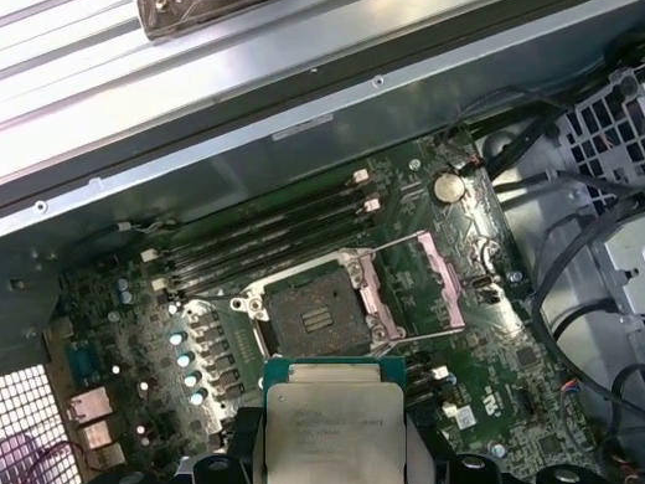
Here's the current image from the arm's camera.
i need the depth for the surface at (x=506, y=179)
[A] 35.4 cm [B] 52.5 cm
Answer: A
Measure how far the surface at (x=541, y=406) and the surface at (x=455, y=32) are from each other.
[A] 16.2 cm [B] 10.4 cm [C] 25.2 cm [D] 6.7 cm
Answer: C
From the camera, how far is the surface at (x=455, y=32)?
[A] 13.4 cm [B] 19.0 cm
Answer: B
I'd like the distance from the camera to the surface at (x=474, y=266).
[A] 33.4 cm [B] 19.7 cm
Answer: A
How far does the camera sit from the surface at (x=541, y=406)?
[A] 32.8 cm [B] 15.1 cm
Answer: A
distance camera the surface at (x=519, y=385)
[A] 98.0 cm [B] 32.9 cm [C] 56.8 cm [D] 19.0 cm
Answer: B
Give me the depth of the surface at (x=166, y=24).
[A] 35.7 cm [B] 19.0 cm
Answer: A
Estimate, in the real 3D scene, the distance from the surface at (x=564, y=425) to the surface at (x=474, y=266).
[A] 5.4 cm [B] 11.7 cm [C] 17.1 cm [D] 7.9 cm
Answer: B
